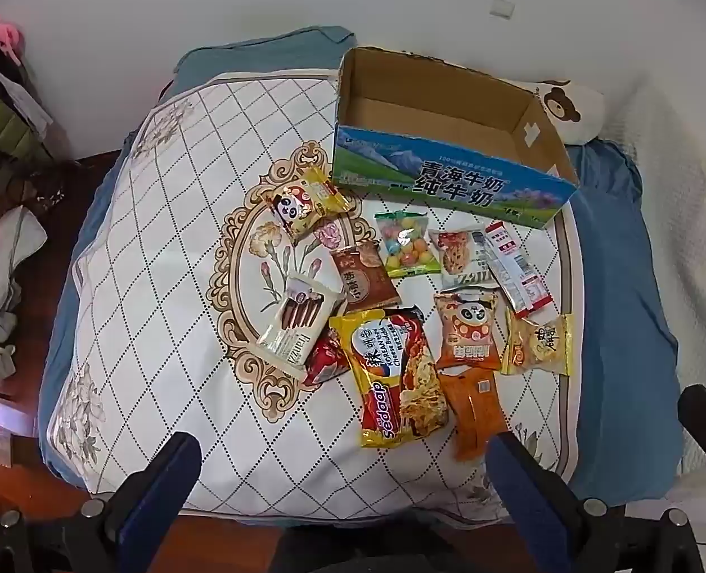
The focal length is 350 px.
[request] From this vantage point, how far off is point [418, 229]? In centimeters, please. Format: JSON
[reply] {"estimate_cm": 47.3}
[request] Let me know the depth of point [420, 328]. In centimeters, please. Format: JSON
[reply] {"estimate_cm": 42.3}
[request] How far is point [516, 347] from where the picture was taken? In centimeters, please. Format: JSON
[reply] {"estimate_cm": 43.1}
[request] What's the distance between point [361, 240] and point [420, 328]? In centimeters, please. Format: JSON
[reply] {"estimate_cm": 13.9}
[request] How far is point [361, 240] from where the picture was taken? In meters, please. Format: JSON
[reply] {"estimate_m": 0.459}
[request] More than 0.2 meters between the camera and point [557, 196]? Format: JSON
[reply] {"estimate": true}
